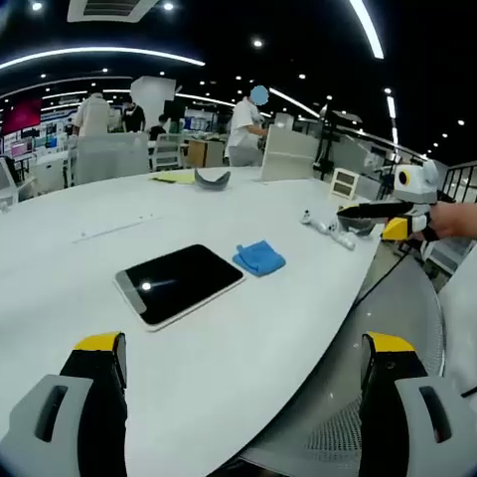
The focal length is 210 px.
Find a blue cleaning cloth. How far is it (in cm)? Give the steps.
Position in the image: (258, 258)
Endpoints: (244, 246), (273, 272)
Apparent span = √((273 - 244)² + (272 - 246)²) = 39 px
Actual span ≈ 9.4 cm
Distance from the camera = focal length · actual span / apparent span = 210 · 9.4 / 39 = 50.6 cm
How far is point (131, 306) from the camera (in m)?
0.318
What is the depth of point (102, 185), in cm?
85.7
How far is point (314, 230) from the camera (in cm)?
74.8
